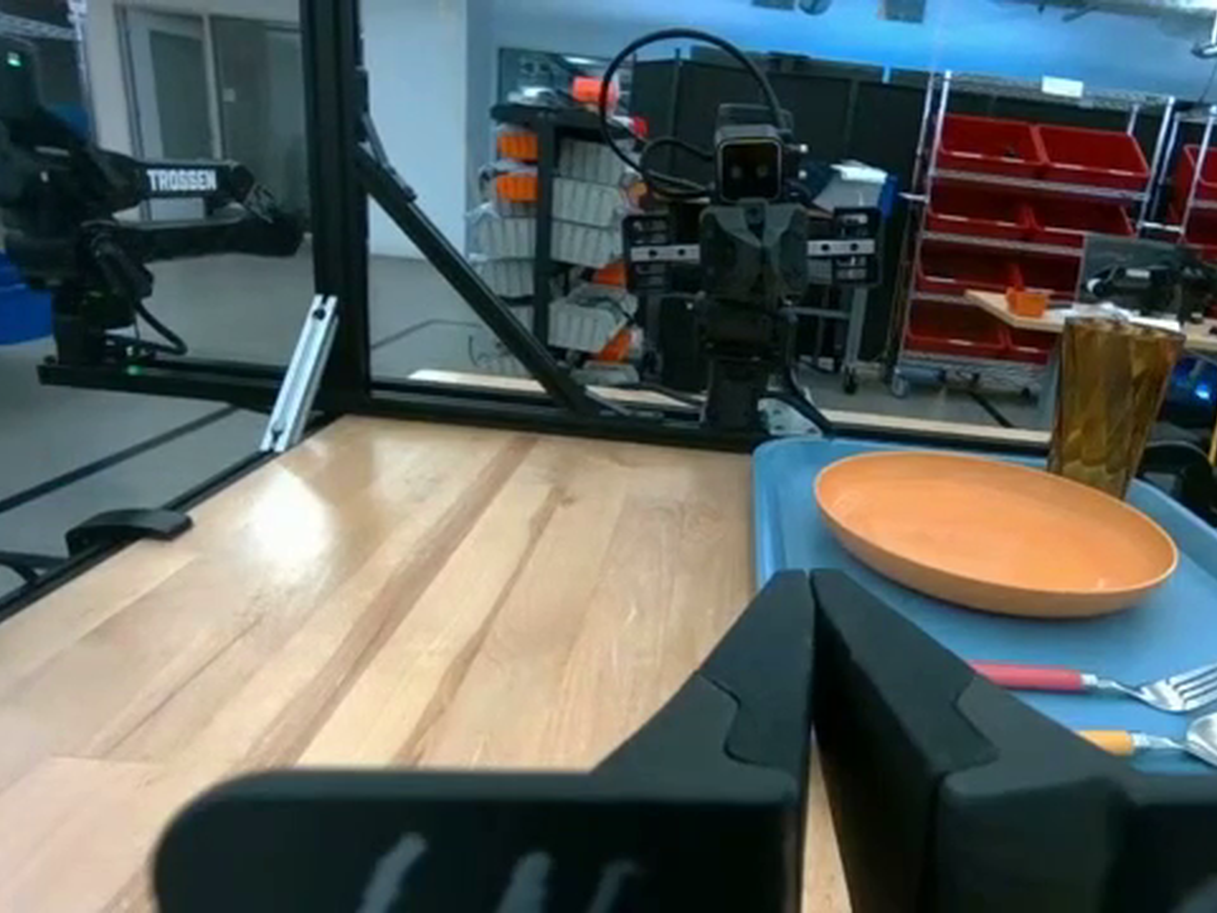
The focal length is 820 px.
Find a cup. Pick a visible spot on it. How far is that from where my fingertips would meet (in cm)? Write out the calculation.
Where the fingertips would meet: at (803, 600), depth ~ 10.9 cm
Cup: at (1116, 356), depth ~ 62.2 cm
Ahead = object depth - fingertip depth = 62.2 - 10.9 = 51.3 cm
Right of the fingertips ~ 28.9 cm
Down from the fingertips ~ -9.8 cm
Straight-line distance = sqrt(ahead**2 + right**2 + down**2) = sqrt(51.3**2 + 28.9**2 + (-9.8)**2) = 59.7 cm
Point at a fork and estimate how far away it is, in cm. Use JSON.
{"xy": [1208, 683], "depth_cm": 45.2}
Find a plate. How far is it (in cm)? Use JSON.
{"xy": [982, 531], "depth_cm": 61.4}
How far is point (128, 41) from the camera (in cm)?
464.4
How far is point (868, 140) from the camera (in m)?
4.070
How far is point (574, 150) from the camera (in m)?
2.608
